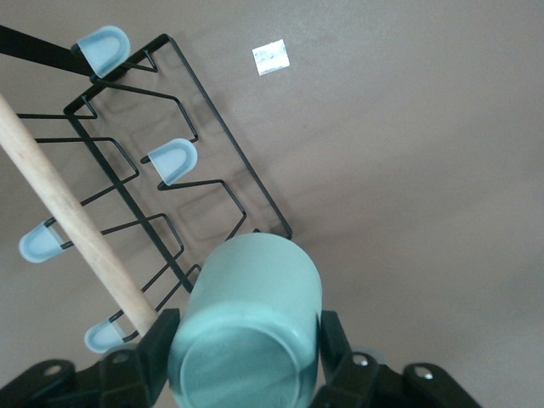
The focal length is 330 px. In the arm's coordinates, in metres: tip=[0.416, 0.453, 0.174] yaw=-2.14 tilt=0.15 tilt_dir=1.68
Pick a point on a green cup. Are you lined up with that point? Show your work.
Green cup: pixel (246, 328)
Going straight down, the gripper lands at: (252, 325)
Error right in the picture ~ 0.005 m
Error up in the picture ~ 0.021 m
Picture right, in the arm's axes = (cos(yaw), sin(yaw)) = (cos(-2.14), sin(-2.14)) = (-0.539, -0.842)
Picture up, in the arm's axes = (-sin(yaw), cos(yaw)) = (0.842, -0.539)
Move = error right * picture right + error up * picture up = 0.005 * (-0.539, -0.842) + 0.021 * (0.842, -0.539) = (0.015, -0.016) m
Goal = tip + move = (0.416, 0.453) + (0.015, -0.016) = (0.431, 0.437) m
Distance to move = sqrt(0.015**2 + (-0.016)**2) = 0.022 m
Lined up (within 0.02 m)? 0.022 >= 0.02, so no
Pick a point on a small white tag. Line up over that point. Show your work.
Small white tag: pixel (272, 58)
Going straight down, the gripper lands at: (252, 325)
Error right in the picture ~ -0.008 m (measured in the arm's xy plane; from this camera angle, the point appears right of the landing spot)
Error up in the picture ~ 0.162 m
Picture right, in the arm's axes = (cos(yaw), sin(yaw)) = (cos(-2.14), sin(-2.14)) = (-0.539, -0.842)
Picture up, in the arm's axes = (-sin(yaw), cos(yaw)) = (0.842, -0.539)
Move = error right * picture right + error up * picture up = -0.008 * (-0.539, -0.842) + 0.162 * (0.842, -0.539) = (0.141, -0.081) m
Goal = tip + move = (0.416, 0.453) + (0.141, -0.081) = (0.557, 0.372) m
Distance to move = sqrt(0.141**2 + (-0.081)**2) = 0.163 m
Already lined up (within 0.02 m)? 0.163 >= 0.02, so no
